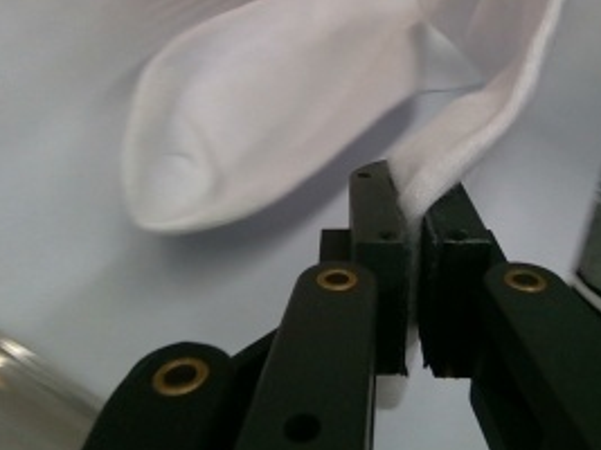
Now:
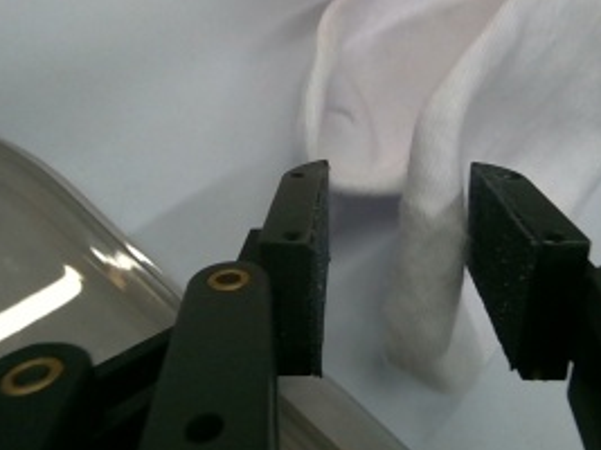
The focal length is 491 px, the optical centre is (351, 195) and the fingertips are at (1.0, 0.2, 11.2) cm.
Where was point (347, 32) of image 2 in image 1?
[186, 77]
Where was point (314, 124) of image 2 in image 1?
[131, 181]
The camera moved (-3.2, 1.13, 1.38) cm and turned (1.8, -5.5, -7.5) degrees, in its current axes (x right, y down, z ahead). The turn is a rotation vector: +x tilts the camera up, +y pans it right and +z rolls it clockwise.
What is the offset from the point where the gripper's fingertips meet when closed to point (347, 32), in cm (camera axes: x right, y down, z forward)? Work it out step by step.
In image 1: (186, 77)
Lens distortion: small
Corrected for the turn = (186, 77) rotated by (-1.8, 5.5, 7.5) degrees = (253, 79)
Shift in x = 253 - 347 = -94 px
Pixels from centre = 253 - 351 = -98 px
Depth = (focal length * move right - pixels from centre * move ahead) / shift = (491 * (-3.2) - (-98) * 1.38) / (-94) = (-1571.2 - (-135.24)) / (-94) = -1435.96 / (-94) = 15.3 cm
Right of the camera = (x - centre x) * depth / focal length = (347 - 351) * 15.3 / 491 = -0.1 cm
Down from the camera = (y - centre y) * depth / focal length = (32 - 195) * 15.3 / 491 = -5.1 cm
Offset = (right, down, depth) - fingertips = (-0.1, -5.1, 15.3) - (1.0, 0.2, 11.2) = (-1.1, -5.3, 4.1) cm
Is that point where the fingertips would close? no
